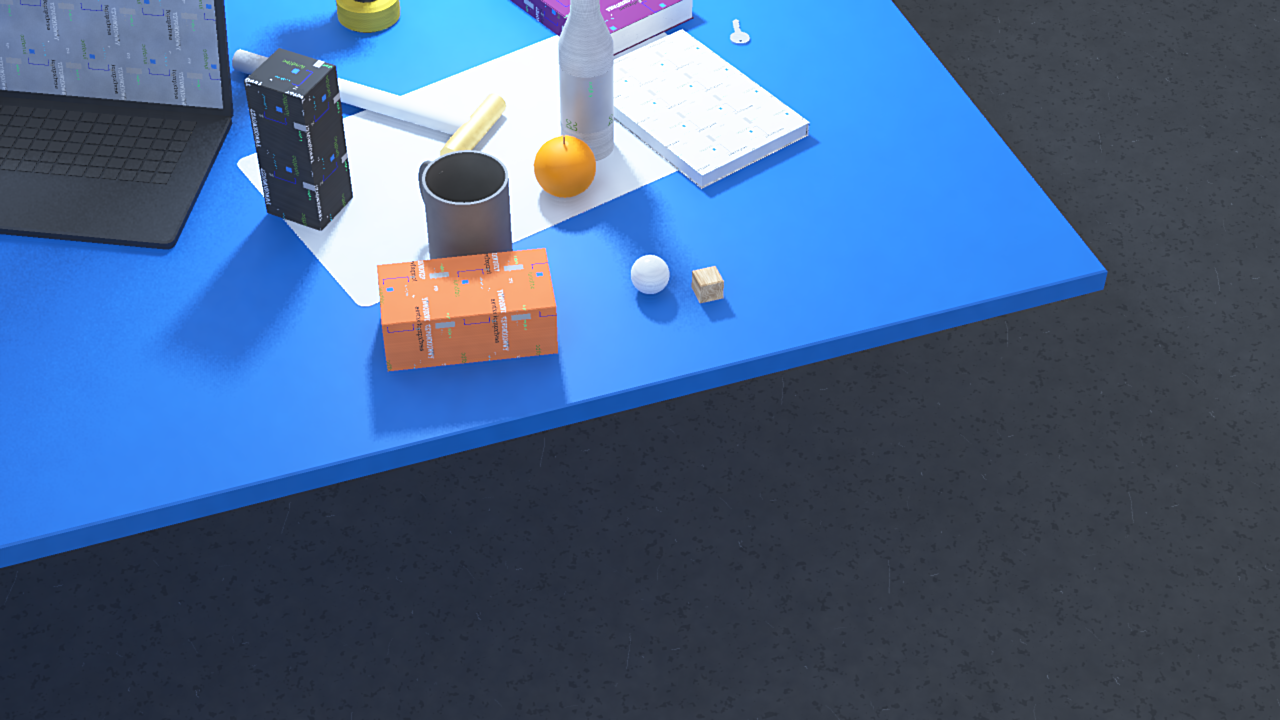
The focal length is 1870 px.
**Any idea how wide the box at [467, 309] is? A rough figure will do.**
0.1 metres

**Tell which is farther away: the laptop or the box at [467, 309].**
the laptop

